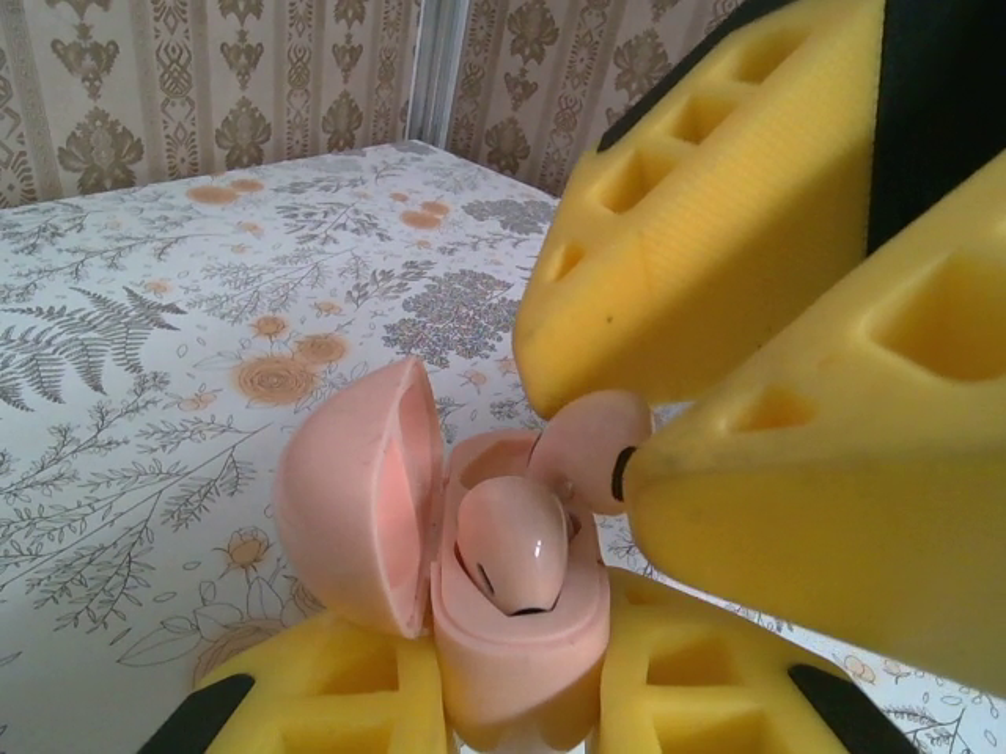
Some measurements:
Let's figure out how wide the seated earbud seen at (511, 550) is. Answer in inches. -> 0.5 in
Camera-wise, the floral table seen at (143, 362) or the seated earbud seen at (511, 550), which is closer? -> the seated earbud
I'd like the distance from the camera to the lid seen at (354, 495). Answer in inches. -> 2.4 in
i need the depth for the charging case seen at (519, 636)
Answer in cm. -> 6.1 cm
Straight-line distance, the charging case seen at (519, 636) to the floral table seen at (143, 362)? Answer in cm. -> 34.2 cm
